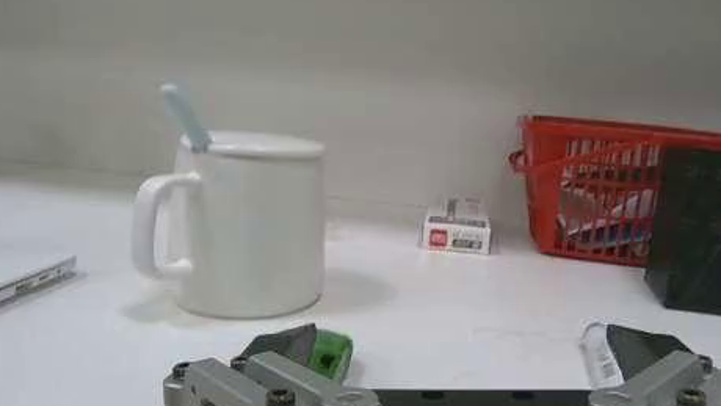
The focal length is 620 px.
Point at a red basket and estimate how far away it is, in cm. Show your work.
Pixel: (591, 171)
Edges: (616, 262), (633, 125)
Size in pixels = √((633 - 616)² + (262 - 125)²) = 138 px
Actual size ≈ 11.9 cm
Depth = focal length · actual size / size in pixels = 620 · 11.9 / 138 = 53.5 cm
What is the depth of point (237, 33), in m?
0.696
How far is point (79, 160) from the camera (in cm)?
74.1
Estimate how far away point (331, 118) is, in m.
0.699
